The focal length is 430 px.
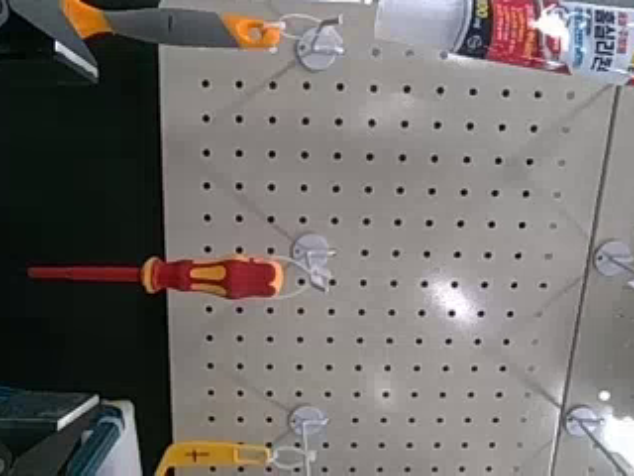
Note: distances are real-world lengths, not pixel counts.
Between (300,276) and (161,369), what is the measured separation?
172mm

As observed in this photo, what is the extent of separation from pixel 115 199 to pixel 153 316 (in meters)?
0.12

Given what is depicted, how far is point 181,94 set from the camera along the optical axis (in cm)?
36.7

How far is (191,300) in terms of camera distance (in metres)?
0.40

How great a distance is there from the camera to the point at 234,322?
40.7cm

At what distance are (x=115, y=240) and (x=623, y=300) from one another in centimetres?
49.1

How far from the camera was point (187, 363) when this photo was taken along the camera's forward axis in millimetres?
413

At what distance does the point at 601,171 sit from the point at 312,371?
327 millimetres

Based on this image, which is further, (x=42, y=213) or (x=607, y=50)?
(x=42, y=213)

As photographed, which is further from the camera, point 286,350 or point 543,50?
point 286,350

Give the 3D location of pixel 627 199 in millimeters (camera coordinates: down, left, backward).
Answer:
(-36, -286, -402)

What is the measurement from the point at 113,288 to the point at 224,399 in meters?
0.15

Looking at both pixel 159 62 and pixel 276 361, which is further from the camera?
pixel 276 361

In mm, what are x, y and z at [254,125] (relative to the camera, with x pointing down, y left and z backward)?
(-98, 55, -374)

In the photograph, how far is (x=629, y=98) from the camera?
1.263 ft

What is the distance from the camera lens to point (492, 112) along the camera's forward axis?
0.38 meters

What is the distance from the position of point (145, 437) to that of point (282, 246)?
0.25 metres

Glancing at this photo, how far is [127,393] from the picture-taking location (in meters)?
0.43

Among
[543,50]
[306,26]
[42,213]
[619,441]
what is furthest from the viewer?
[619,441]

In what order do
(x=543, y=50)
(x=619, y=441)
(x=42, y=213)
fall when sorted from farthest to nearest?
1. (x=619, y=441)
2. (x=42, y=213)
3. (x=543, y=50)

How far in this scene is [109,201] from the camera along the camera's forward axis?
39.2 centimetres

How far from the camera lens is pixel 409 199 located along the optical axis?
39.3cm

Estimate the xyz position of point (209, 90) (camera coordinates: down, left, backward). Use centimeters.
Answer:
(-12.7, 9.3, -36.7)
